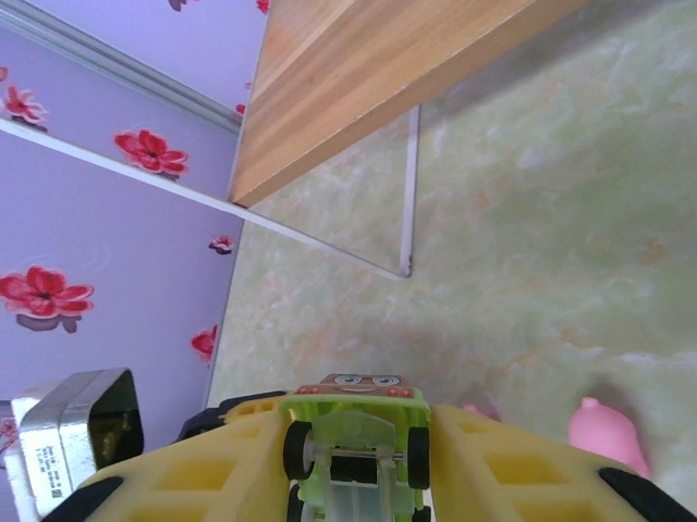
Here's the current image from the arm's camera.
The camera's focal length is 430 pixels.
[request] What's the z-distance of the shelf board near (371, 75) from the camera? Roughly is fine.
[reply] about 7 in
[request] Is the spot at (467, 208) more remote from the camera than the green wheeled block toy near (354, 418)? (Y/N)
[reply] Y
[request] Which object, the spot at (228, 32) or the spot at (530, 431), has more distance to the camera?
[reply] the spot at (228, 32)
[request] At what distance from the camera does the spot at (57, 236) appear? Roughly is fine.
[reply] about 24 in
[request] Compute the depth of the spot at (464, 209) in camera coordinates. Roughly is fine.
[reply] about 13 in
